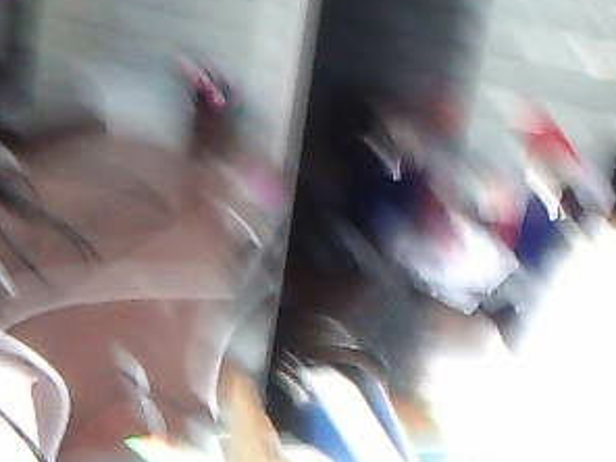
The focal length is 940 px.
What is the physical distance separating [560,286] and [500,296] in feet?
2.34

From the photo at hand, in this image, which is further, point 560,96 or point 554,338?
point 560,96

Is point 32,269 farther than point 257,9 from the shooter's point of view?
No

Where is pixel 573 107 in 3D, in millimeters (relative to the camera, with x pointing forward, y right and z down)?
(1613, 464, -217)

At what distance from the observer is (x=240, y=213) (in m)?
1.41

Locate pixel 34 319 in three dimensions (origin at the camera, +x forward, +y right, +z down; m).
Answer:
(1.007, -0.279, 0.090)

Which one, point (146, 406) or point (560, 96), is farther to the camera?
point (560, 96)

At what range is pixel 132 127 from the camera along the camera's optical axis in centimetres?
170.8

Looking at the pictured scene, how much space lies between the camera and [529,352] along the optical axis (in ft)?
1.74

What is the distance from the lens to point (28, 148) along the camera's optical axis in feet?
4.88

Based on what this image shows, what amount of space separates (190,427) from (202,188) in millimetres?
655

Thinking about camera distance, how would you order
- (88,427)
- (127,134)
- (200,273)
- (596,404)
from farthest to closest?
(127,134) → (200,273) → (88,427) → (596,404)

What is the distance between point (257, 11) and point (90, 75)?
0.33 metres

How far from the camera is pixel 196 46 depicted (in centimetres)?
179.7

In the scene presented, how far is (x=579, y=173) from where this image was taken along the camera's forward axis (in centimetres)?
157.0

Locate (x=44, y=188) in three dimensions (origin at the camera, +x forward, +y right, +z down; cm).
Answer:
(135.6, -36.3, -6.0)

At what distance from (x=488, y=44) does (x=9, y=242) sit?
874 millimetres

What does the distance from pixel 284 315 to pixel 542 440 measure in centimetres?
26.6

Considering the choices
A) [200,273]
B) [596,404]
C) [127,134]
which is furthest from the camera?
[127,134]

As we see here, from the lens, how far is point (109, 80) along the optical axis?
1.77 metres

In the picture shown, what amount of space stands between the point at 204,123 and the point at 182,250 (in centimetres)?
54.6

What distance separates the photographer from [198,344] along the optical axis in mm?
1018

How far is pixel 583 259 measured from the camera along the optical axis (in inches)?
20.71
